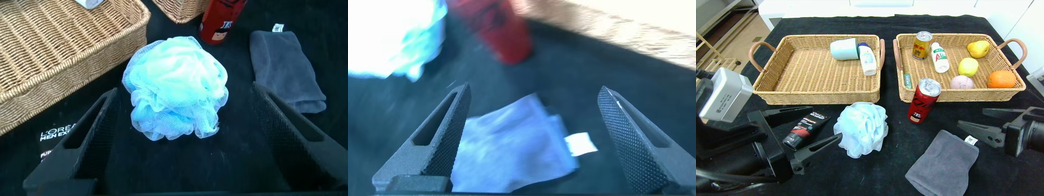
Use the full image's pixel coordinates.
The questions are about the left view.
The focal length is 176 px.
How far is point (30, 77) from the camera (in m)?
0.264
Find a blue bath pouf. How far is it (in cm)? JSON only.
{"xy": [177, 87], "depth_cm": 19.6}
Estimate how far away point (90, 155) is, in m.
0.076
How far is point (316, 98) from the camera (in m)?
0.306
